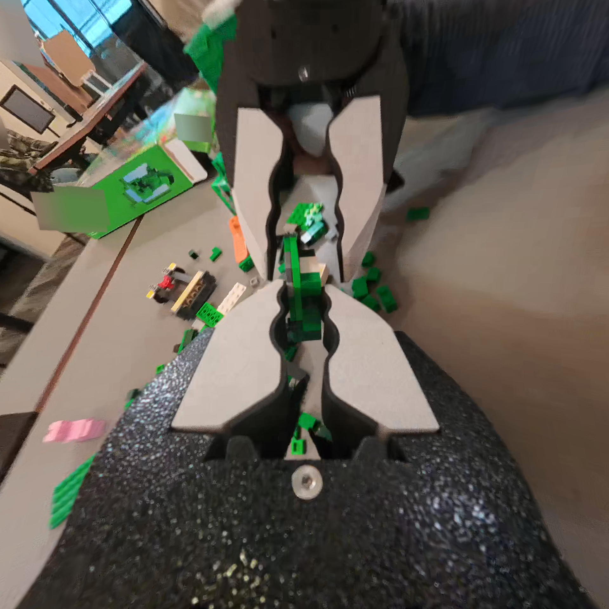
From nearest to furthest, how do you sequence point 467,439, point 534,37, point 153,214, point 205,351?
point 467,439, point 205,351, point 534,37, point 153,214

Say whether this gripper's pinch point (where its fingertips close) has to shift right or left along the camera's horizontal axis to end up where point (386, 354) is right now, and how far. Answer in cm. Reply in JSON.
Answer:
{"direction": "right", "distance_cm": 2.7}

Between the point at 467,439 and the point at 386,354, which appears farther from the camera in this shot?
the point at 386,354

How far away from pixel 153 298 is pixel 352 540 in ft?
1.019

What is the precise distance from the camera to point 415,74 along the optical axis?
0.602ft

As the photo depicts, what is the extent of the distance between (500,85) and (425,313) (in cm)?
18.3

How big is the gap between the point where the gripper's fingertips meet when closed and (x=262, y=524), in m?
0.111

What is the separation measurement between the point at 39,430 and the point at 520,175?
0.511 meters

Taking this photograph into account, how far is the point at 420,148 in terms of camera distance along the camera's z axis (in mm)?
242

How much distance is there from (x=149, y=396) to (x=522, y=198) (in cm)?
23.8

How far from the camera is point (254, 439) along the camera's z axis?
71 mm

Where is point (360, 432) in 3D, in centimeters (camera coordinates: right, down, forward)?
(1.5, 3.4, 6.8)

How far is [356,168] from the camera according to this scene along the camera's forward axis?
0.133 metres

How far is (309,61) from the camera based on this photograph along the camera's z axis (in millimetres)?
126

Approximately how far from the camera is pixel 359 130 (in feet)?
0.427

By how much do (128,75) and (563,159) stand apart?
10.168ft

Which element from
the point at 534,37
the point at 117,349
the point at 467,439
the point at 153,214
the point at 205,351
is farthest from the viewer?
the point at 153,214

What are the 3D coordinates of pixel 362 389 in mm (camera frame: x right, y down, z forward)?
(17, 24, 73)

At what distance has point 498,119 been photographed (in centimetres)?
21.9

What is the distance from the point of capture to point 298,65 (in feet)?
0.417

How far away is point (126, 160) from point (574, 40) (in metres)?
0.518

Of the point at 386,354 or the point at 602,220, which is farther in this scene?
the point at 602,220

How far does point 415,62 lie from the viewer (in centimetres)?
17.8

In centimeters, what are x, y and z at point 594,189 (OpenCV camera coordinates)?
(17.8, -7.0, 15.6)

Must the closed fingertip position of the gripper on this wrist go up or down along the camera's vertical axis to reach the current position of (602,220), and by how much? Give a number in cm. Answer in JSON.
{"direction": "up", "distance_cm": 3.9}

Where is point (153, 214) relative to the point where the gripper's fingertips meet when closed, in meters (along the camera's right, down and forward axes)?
(-0.269, -0.151, 0.313)
